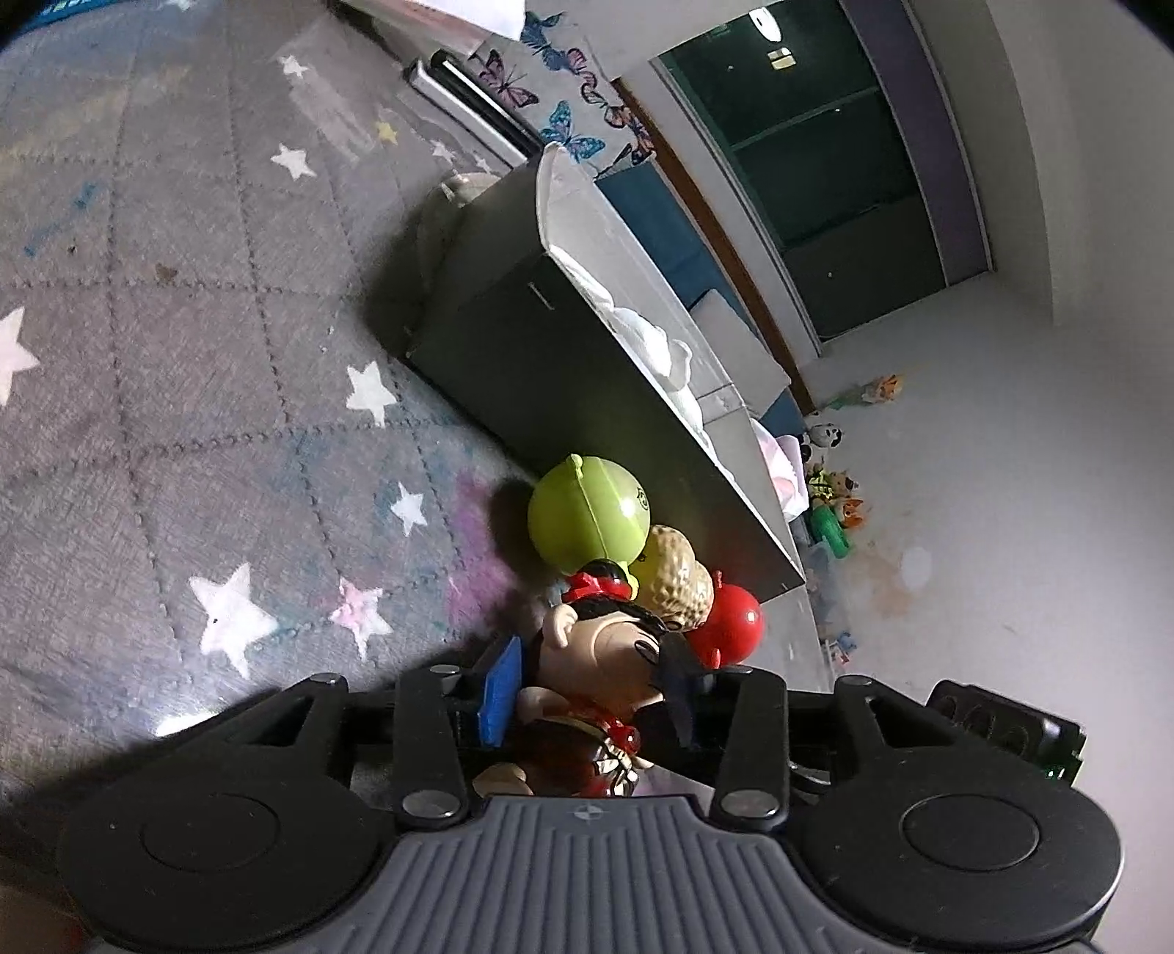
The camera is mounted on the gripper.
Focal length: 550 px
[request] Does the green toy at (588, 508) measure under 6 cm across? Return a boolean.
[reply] true
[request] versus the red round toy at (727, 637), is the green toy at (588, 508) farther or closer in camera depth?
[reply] closer
